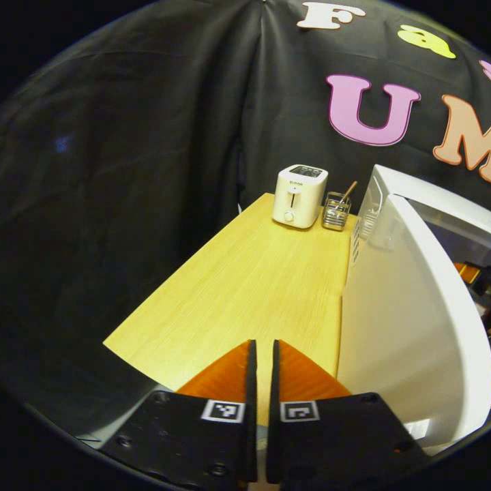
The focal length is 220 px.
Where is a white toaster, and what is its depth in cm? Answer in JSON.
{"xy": [298, 196], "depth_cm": 55.7}
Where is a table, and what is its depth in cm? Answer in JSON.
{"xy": [241, 293], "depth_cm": 38.3}
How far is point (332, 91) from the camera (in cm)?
54.4
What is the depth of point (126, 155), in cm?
33.7
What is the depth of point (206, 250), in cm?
47.1
